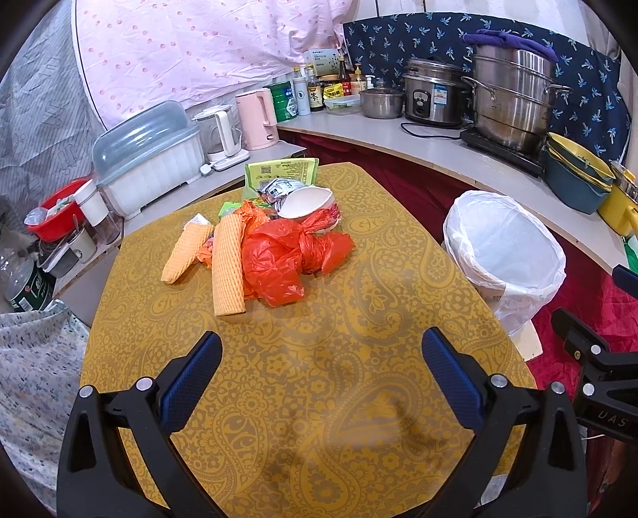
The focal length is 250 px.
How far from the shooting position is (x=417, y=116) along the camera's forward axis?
74.8cm

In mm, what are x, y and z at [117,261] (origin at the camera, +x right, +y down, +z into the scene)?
(-506, 9, 459)

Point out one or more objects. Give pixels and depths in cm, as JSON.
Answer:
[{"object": "crushed paper cup", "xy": [309, 205], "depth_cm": 34.1}, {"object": "shorter foam sleeve", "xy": [185, 253], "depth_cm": 38.8}, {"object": "tabletop", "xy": [359, 398], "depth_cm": 22.6}, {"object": "crumpled silver wrapper", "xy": [276, 187], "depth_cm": 35.5}, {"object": "orange plastic bag", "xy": [287, 259], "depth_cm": 28.7}, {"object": "long yellow foam sleeve", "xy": [228, 267], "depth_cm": 30.7}]

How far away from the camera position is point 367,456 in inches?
7.06

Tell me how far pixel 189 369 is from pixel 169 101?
930mm

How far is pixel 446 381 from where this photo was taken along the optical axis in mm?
80

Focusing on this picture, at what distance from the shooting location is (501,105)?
42.1 centimetres

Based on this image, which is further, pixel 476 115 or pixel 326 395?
pixel 476 115

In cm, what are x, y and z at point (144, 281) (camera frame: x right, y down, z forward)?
(-34.7, 4.6, 39.5)

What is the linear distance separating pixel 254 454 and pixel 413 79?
3.480 feet

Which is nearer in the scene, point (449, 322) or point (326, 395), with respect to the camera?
point (326, 395)

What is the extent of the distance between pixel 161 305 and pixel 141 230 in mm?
324

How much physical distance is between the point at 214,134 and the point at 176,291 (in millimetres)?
644

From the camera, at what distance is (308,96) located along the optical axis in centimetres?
96.2

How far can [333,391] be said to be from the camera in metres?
0.24

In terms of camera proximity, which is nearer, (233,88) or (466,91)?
(466,91)

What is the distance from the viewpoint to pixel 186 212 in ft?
1.80

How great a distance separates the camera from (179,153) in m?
0.65
